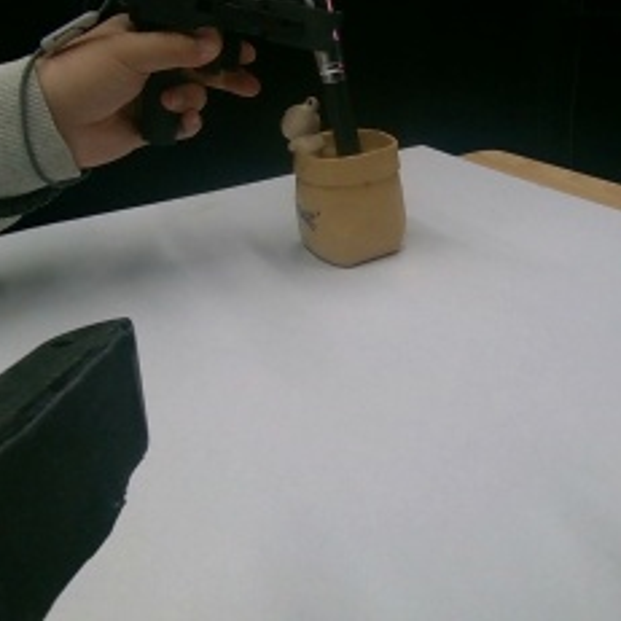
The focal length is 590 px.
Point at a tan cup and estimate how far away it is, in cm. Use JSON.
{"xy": [350, 194], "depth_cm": 38.1}
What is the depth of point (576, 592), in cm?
18.1
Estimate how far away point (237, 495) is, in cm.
22.6
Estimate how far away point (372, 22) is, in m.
1.081
